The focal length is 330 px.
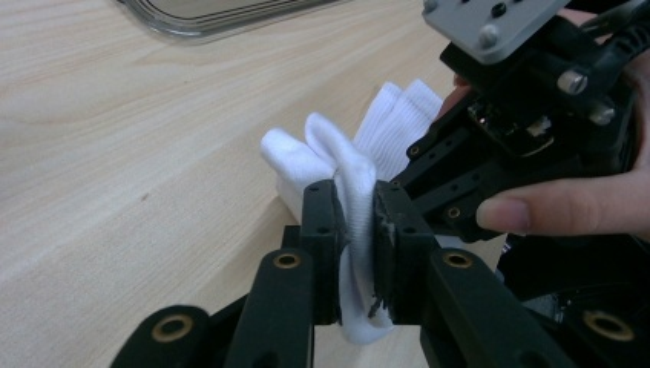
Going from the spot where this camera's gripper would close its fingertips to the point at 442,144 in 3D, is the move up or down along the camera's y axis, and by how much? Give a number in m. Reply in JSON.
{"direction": "up", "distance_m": 0.027}

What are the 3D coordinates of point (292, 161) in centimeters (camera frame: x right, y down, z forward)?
(-1.2, -0.8, 12.5)

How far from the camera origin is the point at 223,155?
188mm

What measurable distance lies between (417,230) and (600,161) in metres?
0.088

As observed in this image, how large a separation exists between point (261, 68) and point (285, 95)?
2.6 cm

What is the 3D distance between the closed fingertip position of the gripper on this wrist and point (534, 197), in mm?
68

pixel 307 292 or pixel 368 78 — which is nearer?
pixel 307 292

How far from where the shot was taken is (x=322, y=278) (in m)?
0.077

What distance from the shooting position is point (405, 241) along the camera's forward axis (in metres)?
0.076

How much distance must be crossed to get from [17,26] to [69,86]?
4.1 cm

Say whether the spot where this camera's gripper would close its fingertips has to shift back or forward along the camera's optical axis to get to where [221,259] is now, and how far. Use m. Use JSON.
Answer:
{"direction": "forward", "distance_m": 0.049}

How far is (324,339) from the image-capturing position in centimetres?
16.7

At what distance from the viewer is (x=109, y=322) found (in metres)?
0.131

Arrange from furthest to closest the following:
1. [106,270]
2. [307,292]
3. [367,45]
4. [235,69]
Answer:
1. [367,45]
2. [235,69]
3. [106,270]
4. [307,292]

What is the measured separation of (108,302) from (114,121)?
0.294ft

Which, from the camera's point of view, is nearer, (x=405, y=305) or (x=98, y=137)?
(x=405, y=305)

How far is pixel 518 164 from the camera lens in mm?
132

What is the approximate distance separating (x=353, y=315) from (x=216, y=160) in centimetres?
12.2

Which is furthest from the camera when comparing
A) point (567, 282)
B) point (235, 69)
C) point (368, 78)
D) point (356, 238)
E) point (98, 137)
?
point (567, 282)

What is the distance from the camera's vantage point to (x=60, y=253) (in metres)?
0.134

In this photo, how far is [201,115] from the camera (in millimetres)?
194

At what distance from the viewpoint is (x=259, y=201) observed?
0.186 m

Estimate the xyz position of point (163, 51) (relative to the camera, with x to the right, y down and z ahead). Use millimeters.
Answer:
(-99, -81, 202)

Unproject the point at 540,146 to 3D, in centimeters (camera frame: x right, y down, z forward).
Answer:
(8.2, -1.5, 12.6)

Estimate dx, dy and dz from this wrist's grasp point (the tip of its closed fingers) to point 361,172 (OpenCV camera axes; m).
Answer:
(0.003, -0.012, 0.002)

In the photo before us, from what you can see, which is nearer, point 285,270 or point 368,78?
point 285,270
